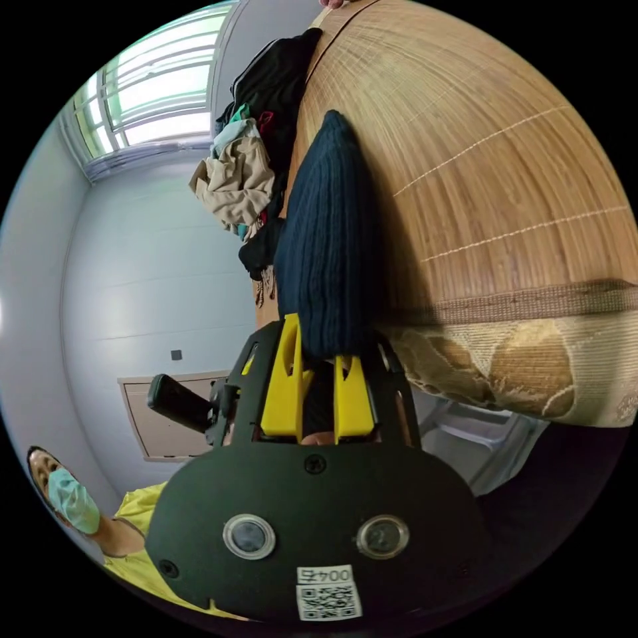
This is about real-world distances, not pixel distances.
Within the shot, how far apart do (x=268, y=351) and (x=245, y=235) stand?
40.42 inches

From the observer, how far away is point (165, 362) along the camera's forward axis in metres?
1.542

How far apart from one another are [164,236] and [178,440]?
2.274 metres

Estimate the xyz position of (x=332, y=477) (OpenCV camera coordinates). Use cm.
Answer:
(0.4, 4.3, 4.2)

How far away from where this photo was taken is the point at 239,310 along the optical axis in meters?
1.853

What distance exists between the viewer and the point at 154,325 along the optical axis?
150.0 cm

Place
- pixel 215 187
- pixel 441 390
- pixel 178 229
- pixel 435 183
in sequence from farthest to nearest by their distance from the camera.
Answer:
1. pixel 178 229
2. pixel 215 187
3. pixel 441 390
4. pixel 435 183

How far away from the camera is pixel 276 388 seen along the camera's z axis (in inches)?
2.89

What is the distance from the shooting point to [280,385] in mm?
75

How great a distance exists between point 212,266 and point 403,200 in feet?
6.733

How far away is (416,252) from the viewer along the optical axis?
13.7 cm

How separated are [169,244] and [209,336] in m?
1.128

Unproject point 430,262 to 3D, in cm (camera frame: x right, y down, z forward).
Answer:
(9.0, -4.8, 12.6)

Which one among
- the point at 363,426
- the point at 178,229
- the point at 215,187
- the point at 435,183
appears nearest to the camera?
the point at 363,426

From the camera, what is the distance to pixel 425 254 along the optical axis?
0.129m

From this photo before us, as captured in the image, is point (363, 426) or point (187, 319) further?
point (187, 319)

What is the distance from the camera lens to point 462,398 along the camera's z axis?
12.6 cm

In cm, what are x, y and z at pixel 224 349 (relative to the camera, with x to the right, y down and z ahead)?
(-96.1, 26.3, 178.9)

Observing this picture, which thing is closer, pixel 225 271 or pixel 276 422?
pixel 276 422

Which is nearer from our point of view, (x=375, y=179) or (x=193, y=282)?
(x=375, y=179)

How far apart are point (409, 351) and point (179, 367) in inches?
84.31

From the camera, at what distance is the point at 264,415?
0.064 metres

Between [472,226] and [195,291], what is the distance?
2.112 meters
